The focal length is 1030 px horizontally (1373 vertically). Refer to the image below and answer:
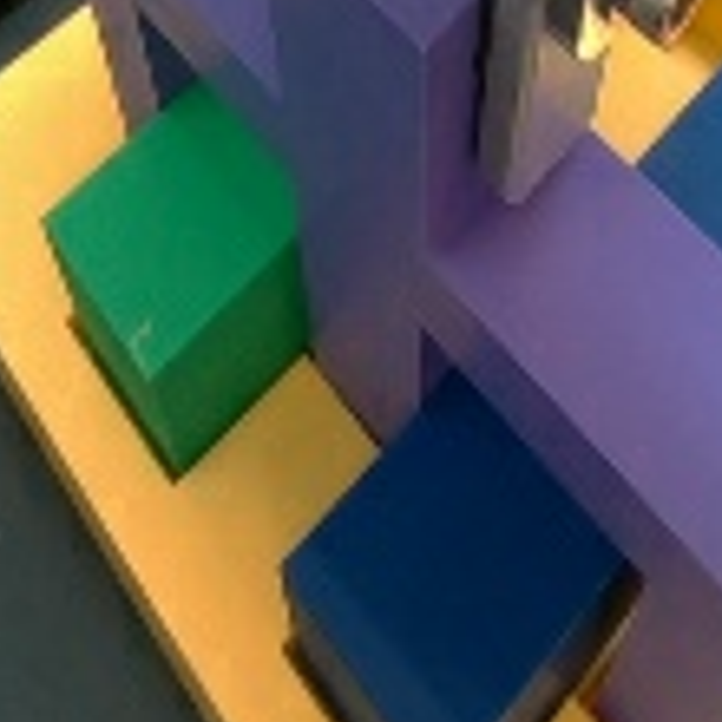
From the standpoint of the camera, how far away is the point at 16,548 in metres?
0.258

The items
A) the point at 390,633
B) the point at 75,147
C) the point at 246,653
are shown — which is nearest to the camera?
the point at 390,633

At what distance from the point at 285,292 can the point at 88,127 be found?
2.83 inches

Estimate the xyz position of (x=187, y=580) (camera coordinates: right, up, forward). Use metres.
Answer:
(-0.033, -0.031, 0.197)

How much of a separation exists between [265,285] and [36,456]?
0.335 feet

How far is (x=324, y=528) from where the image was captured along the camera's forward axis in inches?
6.67

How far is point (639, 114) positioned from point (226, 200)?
99 mm

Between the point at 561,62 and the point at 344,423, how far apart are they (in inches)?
3.81

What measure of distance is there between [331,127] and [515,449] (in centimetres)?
5.3

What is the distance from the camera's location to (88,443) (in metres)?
0.209

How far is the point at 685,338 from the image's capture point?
5.46 inches

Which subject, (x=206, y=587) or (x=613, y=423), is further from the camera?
(x=206, y=587)

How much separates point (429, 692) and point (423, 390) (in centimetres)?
3.8

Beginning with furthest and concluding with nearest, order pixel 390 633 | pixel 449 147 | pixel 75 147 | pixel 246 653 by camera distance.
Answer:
pixel 75 147 > pixel 246 653 > pixel 390 633 > pixel 449 147

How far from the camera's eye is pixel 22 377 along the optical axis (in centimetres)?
21.6

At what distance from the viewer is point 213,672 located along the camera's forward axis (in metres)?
0.189

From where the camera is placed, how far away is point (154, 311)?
0.188 m

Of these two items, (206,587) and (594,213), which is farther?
(206,587)

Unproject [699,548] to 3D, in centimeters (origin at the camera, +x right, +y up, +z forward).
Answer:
(4.2, -1.7, 12.9)

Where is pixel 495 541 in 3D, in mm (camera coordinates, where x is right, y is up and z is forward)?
(21, -21, 166)

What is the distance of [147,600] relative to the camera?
0.202 m

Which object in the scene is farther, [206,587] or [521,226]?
[206,587]

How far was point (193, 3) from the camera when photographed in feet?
0.542
